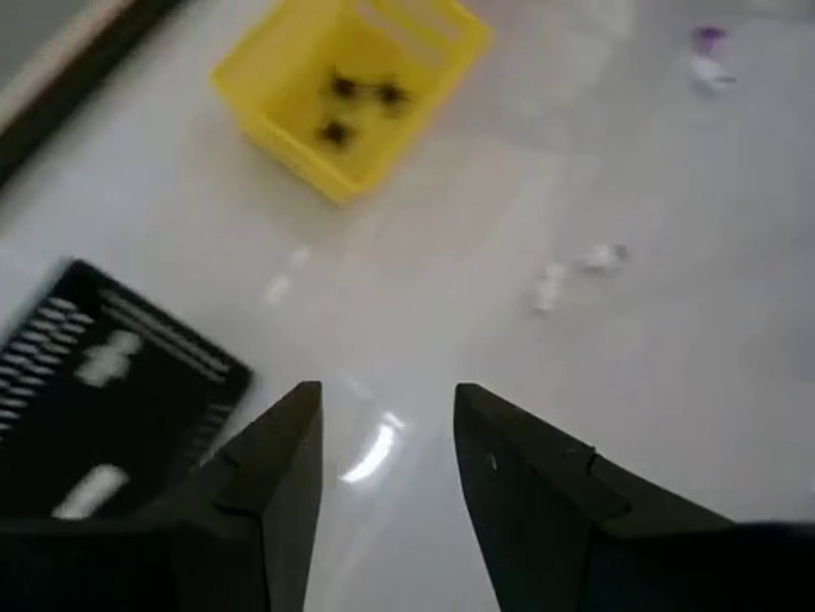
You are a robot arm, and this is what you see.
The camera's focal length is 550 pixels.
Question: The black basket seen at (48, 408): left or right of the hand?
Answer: left

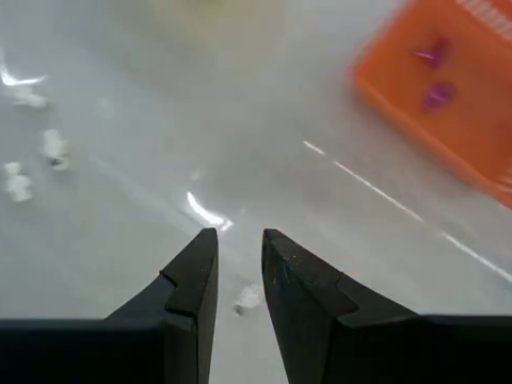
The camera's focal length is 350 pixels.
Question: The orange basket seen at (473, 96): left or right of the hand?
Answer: right

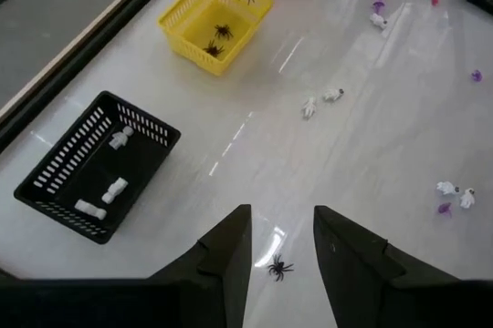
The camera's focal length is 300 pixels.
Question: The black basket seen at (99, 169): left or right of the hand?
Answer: left

